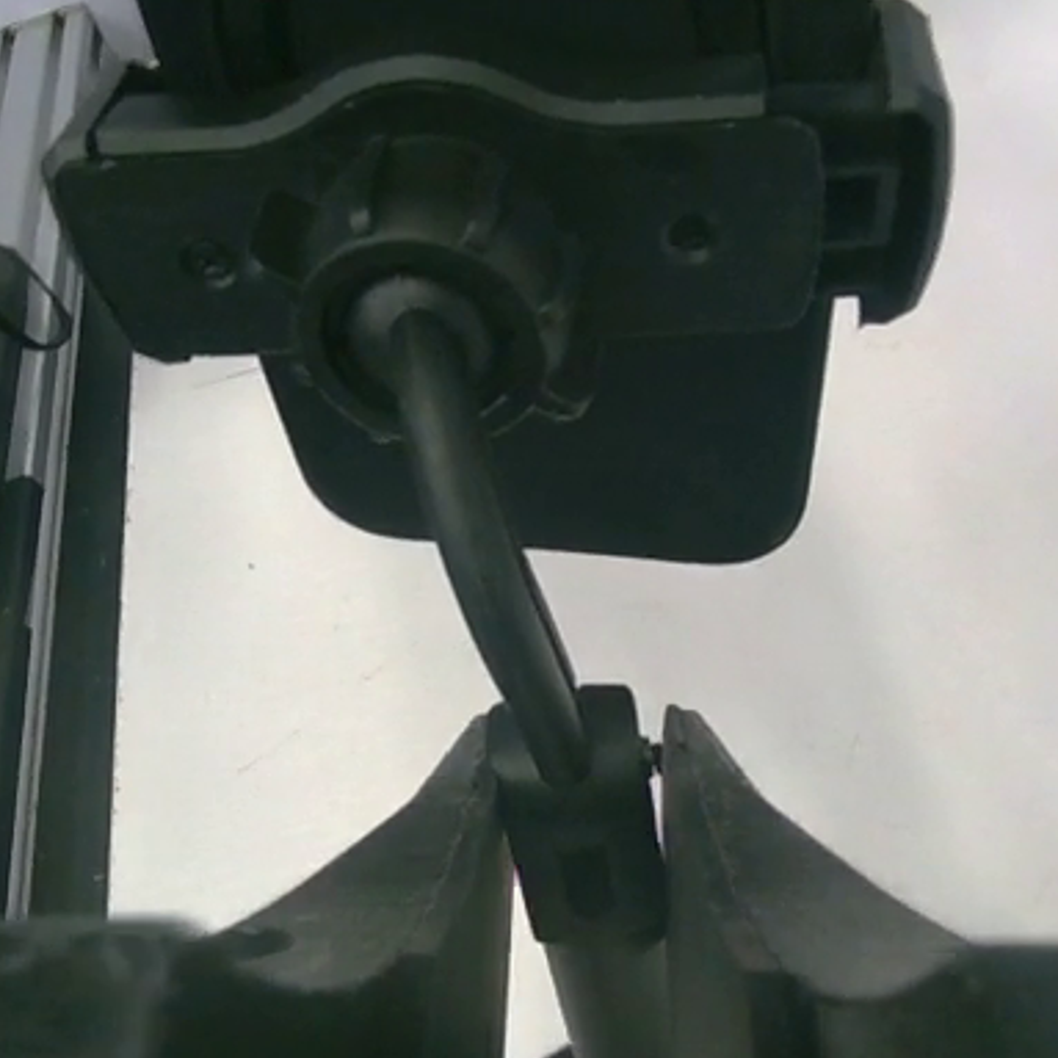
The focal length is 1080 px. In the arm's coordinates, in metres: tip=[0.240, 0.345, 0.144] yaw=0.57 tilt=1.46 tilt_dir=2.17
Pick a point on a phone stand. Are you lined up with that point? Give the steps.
Phone stand: pixel (520, 272)
Where the gripper would land, going straight down: (595, 741)
Offset right in the image ≈ 0.007 m (measured in the arm's xy plane; from this camera angle, the point appears left of the landing spot)
Offset up in the image ≈ 0.016 m
Image right, in the arm's axes = (cos(yaw), sin(yaw)) = (cos(0.57), sin(0.57)) = (0.842, 0.540)
Image up, in the arm's axes = (-sin(yaw), cos(yaw)) = (-0.540, 0.842)
Move = offset right × image right + offset up × image up = 0.007 × (0.842, 0.540) + 0.016 × (-0.540, 0.842) = (-0.003, 0.017) m
Target = tip + move = (0.240, 0.345) + (-0.003, 0.017) = (0.237, 0.362) m
Distance to move = √((-0.003)² + 0.017²) = 0.017 m
Lined up (within 0.02 m)? 0.017 < 0.02, so yes
